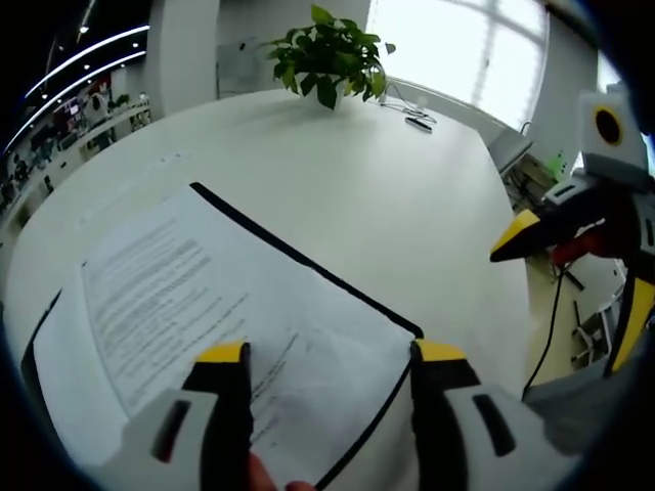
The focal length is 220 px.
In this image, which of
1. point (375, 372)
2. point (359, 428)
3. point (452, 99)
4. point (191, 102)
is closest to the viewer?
point (359, 428)

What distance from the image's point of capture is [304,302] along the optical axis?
0.145m

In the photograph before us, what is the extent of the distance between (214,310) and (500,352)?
24.6cm

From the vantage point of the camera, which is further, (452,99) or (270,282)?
(452,99)

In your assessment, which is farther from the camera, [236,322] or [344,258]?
[344,258]

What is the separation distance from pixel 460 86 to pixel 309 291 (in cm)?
228.8

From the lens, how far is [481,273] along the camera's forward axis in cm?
19.9

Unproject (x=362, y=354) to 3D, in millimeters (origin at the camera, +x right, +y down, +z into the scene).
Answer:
(20, 68, 123)

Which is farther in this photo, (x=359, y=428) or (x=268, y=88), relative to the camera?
(x=268, y=88)

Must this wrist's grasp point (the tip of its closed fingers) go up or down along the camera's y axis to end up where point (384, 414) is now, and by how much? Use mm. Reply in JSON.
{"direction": "down", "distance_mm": 51}

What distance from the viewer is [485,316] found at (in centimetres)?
16.2

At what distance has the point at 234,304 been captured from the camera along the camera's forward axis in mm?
137

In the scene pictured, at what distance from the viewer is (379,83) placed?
21.28 inches

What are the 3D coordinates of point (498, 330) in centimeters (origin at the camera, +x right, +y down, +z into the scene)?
(16.5, 8.4, 15.1)

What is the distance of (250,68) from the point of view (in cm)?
202.0

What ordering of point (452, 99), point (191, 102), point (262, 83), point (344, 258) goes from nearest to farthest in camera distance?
point (344, 258), point (452, 99), point (191, 102), point (262, 83)

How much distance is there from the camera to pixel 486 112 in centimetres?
133.6

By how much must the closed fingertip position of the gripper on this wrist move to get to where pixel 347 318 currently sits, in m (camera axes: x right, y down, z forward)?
(0.008, -0.009, 0.024)

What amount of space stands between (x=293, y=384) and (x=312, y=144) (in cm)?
37.4

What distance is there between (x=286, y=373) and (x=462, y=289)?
17.5 centimetres

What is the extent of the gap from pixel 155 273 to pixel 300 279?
0.131 m

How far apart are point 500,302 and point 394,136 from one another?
0.462m

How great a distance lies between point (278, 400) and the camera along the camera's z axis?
3.83 inches

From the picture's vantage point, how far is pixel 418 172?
0.346m

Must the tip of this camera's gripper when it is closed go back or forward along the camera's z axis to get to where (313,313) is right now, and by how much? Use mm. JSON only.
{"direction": "forward", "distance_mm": 24}

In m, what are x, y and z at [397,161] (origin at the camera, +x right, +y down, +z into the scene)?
(0.124, -0.157, 0.365)

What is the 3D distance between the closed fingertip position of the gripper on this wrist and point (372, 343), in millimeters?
28
